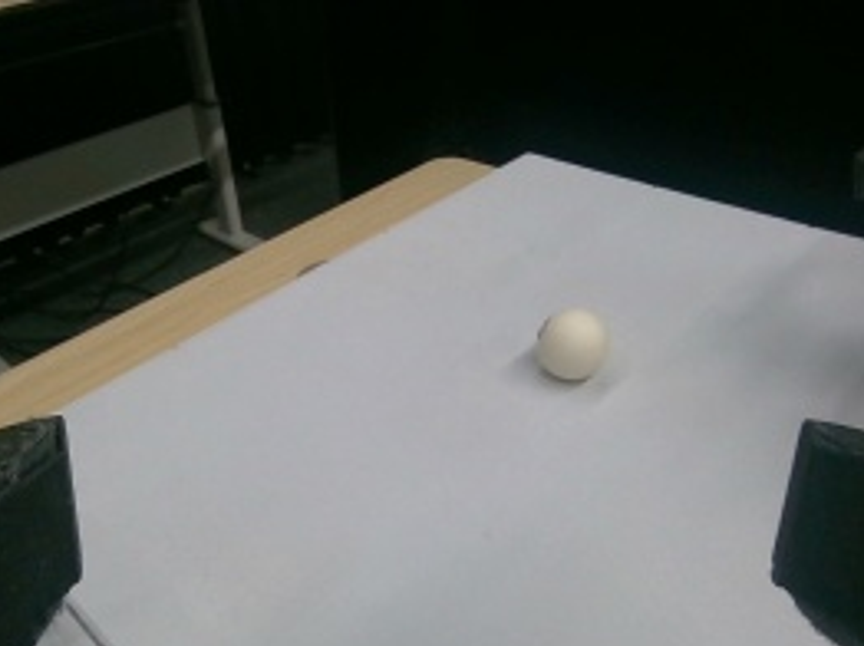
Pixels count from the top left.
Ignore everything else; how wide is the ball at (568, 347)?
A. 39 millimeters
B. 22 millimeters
A
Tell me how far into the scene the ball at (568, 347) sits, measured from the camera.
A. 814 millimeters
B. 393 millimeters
B
